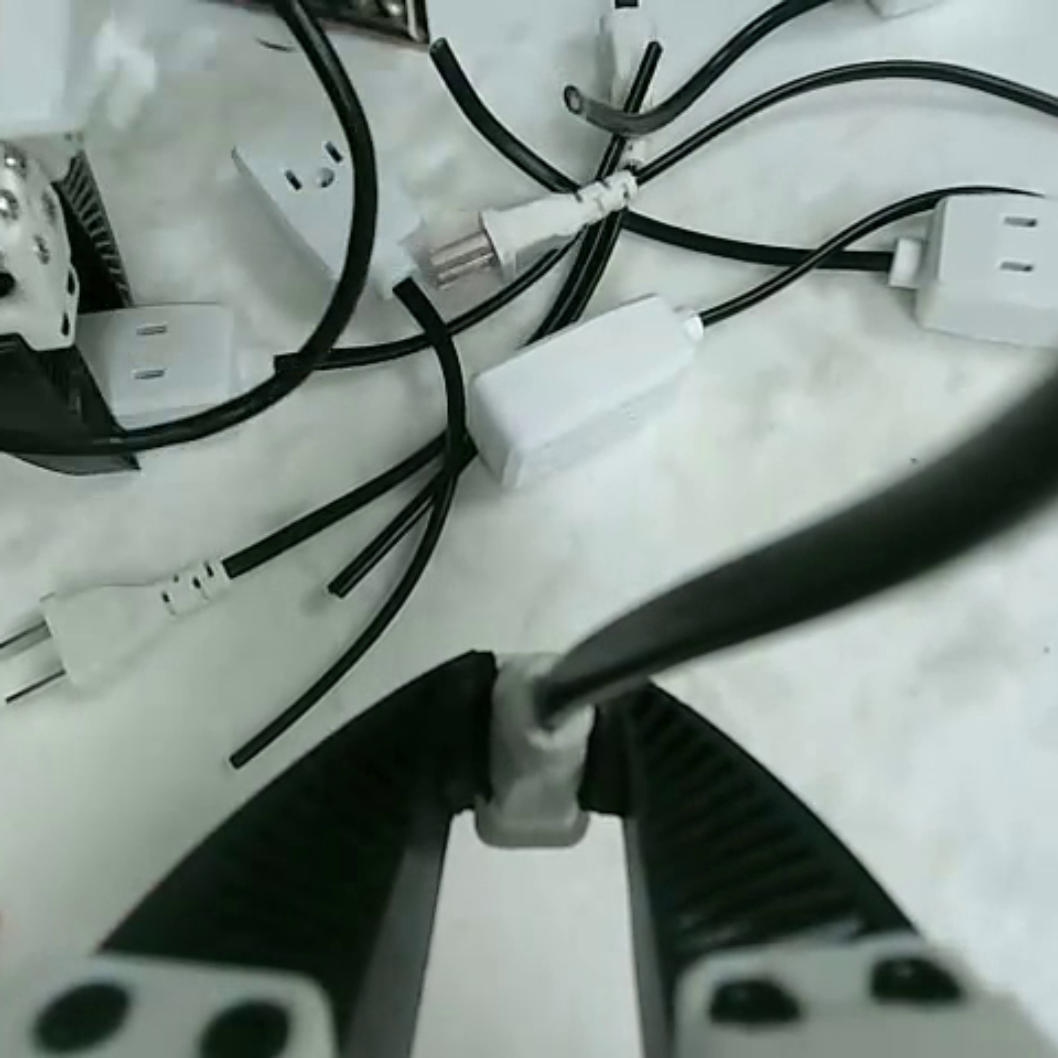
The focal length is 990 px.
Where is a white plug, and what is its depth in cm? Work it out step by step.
Pixel: (523, 774)
Endpoints: (491, 750), (586, 756)
Apparent size = sqrt((586 - 491)^2 + (756 - 750)^2) = 95 px
Physical size: about 1.2 cm
Depth = focal length * physical size / apparent size = 990 * 1.2 / 95 = 12.5 cm
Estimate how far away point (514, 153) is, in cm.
24.1
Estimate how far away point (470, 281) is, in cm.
24.9
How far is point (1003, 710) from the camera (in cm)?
21.3
